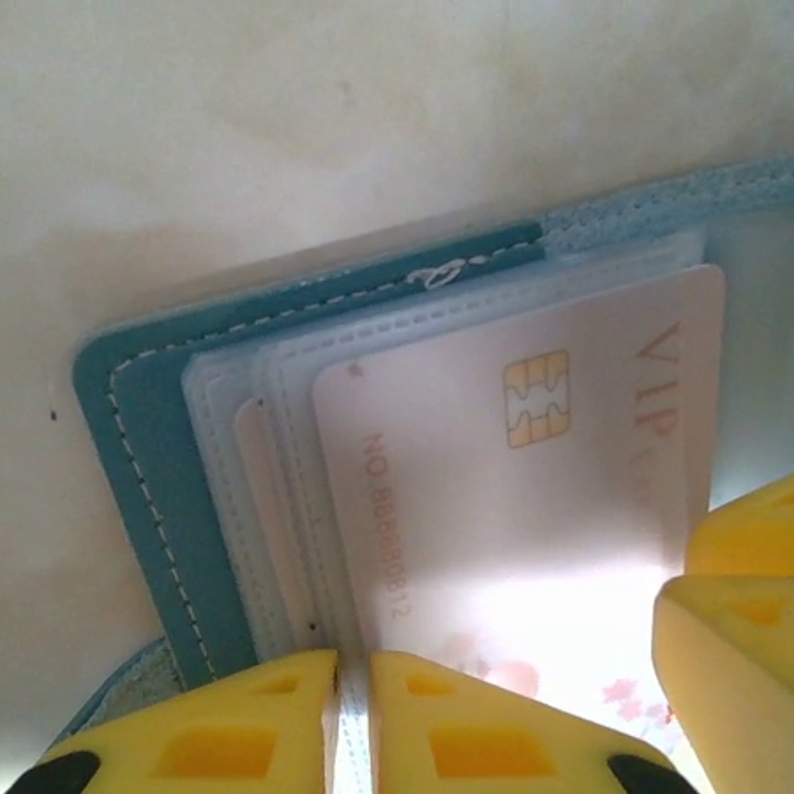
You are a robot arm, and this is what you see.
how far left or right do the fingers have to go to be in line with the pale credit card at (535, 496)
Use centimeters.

right: 2.4 cm

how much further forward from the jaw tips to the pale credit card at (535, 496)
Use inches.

0.3 in

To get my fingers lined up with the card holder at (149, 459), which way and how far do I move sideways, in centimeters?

left: 2.3 cm

